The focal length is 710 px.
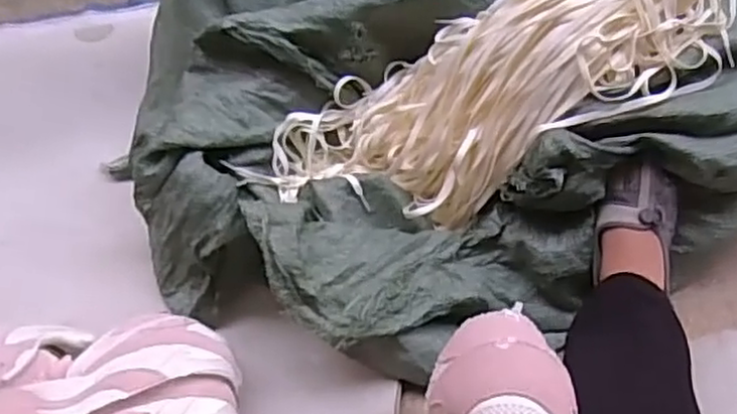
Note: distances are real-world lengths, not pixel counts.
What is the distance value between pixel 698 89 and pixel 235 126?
1.675 feet

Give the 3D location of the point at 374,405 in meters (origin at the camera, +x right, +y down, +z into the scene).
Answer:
(0.009, 0.201, 0.745)

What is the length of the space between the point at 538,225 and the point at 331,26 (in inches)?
12.68

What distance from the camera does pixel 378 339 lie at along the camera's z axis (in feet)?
2.425

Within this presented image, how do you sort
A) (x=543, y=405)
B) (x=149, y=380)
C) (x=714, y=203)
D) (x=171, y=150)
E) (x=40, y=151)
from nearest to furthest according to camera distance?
(x=543, y=405) < (x=149, y=380) < (x=714, y=203) < (x=171, y=150) < (x=40, y=151)

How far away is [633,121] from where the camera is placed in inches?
27.11

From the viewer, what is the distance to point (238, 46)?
0.832 metres

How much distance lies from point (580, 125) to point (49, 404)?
528 millimetres

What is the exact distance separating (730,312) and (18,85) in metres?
0.958

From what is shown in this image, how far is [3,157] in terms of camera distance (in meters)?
1.007

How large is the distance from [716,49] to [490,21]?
23.8 cm

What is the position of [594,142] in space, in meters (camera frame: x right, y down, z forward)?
(0.227, -0.064, 0.687)

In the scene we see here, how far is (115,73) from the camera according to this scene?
3.379 feet

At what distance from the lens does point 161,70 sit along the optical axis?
3.069 ft

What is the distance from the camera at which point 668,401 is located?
1.708ft

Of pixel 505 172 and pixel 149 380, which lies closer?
pixel 149 380

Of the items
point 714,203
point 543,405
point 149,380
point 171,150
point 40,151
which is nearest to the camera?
point 543,405

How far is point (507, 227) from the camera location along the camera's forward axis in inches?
30.30

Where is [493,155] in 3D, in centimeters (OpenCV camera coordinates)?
(13.5, -5.5, 75.0)

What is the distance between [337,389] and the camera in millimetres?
754

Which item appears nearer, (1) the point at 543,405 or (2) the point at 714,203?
(1) the point at 543,405

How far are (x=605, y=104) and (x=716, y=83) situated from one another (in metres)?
0.140

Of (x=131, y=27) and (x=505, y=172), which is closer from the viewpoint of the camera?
(x=505, y=172)
